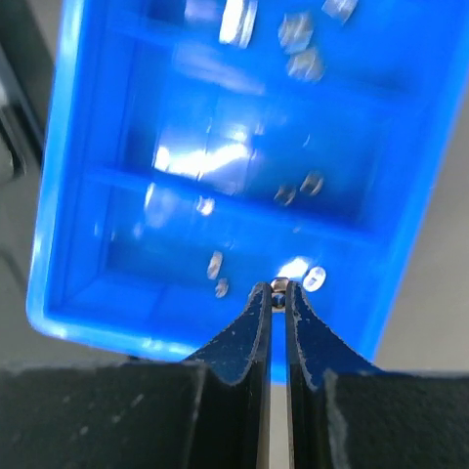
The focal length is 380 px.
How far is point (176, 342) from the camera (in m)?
0.23
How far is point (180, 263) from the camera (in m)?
0.29
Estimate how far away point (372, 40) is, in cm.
26.2
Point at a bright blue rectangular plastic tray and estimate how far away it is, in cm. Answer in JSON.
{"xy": [180, 129], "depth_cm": 26.9}
